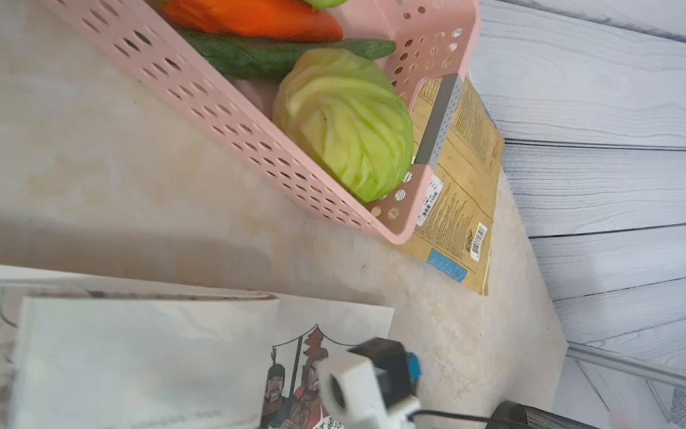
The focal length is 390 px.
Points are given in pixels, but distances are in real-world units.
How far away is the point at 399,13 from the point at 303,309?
24.6 centimetres

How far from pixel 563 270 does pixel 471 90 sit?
479 millimetres

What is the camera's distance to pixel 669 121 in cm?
46.4

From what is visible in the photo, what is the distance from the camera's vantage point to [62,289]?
7.34 inches

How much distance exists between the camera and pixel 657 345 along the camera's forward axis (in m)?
0.840

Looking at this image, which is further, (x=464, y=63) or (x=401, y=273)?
(x=401, y=273)

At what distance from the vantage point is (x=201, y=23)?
0.216 m

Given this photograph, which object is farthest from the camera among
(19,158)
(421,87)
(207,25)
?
(421,87)

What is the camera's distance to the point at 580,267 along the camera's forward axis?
2.416 ft

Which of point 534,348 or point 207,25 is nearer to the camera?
point 207,25

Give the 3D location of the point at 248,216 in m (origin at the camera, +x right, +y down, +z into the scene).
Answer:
(-0.067, 0.002, 0.272)

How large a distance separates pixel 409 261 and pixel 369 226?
190 mm

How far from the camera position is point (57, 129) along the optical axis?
18.8 cm

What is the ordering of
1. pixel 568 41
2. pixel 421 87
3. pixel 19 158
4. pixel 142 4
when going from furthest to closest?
pixel 568 41 > pixel 421 87 > pixel 19 158 > pixel 142 4

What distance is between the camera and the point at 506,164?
1.975 ft

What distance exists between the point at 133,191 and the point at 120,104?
44 millimetres

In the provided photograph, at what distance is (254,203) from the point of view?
27.7 cm

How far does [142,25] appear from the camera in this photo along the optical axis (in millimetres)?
147

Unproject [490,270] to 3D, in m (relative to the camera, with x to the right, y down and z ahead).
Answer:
(0.222, 0.079, 0.594)

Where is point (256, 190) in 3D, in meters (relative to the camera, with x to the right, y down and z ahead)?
(-0.062, -0.016, 0.277)

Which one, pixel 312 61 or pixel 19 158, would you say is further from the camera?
pixel 312 61

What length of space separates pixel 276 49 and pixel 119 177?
0.121 meters

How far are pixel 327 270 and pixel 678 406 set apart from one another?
3.063ft
